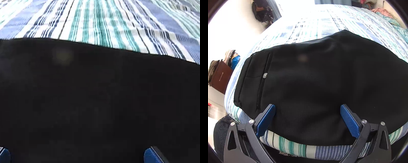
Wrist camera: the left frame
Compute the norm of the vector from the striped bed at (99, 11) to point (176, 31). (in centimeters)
roughly 16.2 centimeters
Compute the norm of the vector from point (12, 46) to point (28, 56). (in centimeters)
roughly 3.6 centimeters
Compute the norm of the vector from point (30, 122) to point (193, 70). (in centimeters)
roughly 17.1 centimeters
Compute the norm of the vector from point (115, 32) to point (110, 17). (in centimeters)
roughly 6.8 centimeters
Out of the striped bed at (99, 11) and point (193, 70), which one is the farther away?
Looks like the striped bed at (99, 11).
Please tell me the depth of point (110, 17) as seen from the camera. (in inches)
The depth is 11.4 inches.
